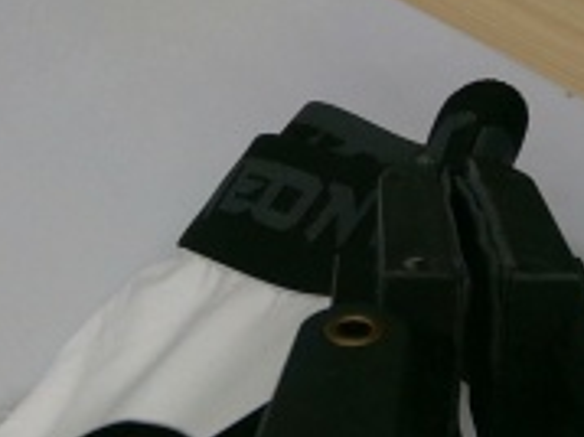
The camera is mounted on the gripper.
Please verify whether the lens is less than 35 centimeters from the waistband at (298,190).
Yes.

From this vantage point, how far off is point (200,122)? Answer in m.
0.263 meters.

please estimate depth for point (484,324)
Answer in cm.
7.7 centimeters.

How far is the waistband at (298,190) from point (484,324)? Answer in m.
0.156 meters.

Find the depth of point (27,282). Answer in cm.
23.9 centimeters.

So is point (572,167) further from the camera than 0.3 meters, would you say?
No.

